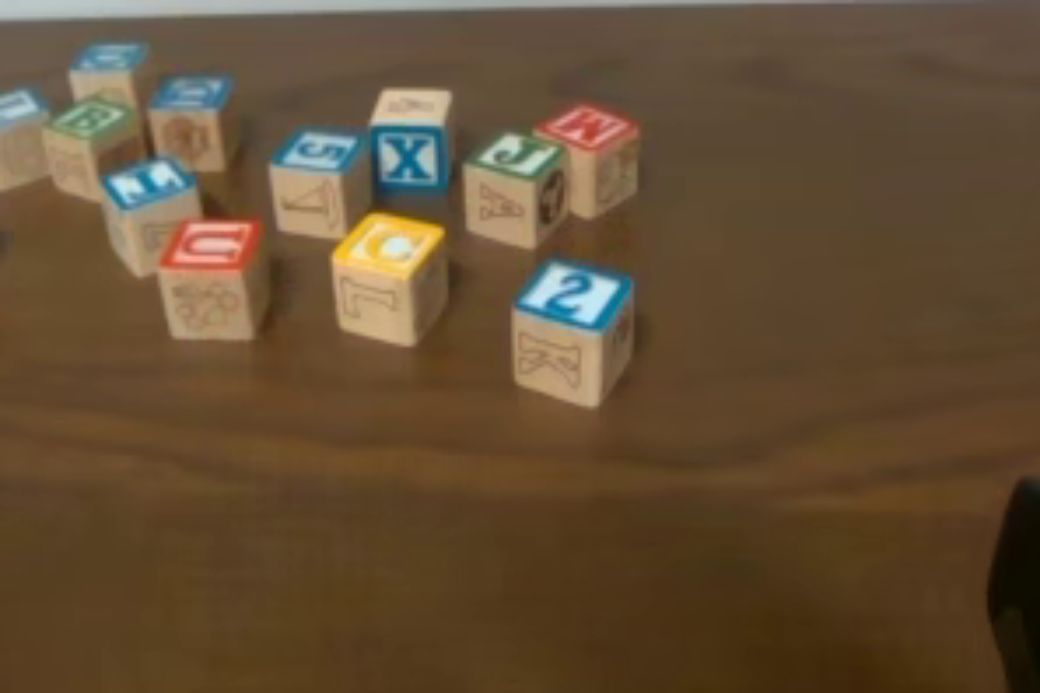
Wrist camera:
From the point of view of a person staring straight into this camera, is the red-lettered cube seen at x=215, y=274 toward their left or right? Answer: Right
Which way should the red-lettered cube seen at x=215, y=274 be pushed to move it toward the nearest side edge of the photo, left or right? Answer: Left
